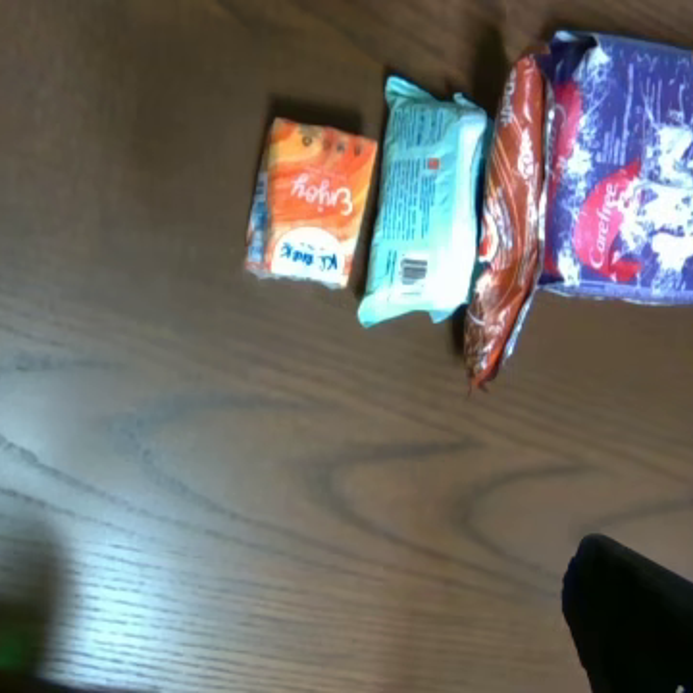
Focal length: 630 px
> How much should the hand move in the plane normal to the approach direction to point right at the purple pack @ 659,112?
Right by 20 centimeters; up by 4 centimeters.
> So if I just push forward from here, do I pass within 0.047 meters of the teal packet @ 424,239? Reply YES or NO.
NO.
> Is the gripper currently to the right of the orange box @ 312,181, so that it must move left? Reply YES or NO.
NO.
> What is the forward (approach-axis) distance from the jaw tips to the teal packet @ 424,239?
23 centimeters.
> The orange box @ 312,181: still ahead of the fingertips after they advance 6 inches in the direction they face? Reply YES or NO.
YES.
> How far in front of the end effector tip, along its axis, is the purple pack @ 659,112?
26 centimeters.
